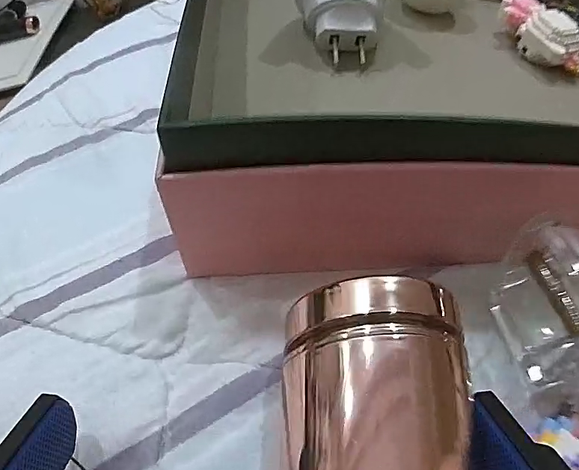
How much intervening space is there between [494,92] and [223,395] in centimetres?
18.7

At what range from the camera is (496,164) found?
0.113 metres

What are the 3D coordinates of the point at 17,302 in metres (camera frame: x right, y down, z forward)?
(-0.091, 0.022, 0.135)

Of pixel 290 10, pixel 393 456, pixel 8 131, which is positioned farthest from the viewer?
pixel 290 10

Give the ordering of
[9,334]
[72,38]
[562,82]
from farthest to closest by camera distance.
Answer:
1. [72,38]
2. [562,82]
3. [9,334]

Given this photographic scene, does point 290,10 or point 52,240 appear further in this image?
point 290,10

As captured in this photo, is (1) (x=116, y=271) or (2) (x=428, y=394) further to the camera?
(1) (x=116, y=271)

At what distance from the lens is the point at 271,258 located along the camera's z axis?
13.9 centimetres

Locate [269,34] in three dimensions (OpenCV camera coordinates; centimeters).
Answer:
(-1.0, -10.8, 23.3)

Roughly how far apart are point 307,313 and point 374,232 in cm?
3.9

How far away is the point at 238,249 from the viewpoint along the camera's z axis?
13.5 centimetres

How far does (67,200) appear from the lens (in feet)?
0.534

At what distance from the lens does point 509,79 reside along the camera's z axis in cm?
21.5

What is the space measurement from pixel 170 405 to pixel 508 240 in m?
0.116

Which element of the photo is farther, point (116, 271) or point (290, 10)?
point (290, 10)

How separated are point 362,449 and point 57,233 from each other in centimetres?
12.9

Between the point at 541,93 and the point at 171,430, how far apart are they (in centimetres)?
23.0

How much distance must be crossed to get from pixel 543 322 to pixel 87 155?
7.13 inches

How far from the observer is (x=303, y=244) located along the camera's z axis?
0.440 ft

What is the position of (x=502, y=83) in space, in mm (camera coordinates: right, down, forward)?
(110, -79, 212)

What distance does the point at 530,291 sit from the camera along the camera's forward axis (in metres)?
0.132

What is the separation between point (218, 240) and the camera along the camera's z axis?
13.1 centimetres

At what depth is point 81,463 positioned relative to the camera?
0.106 m
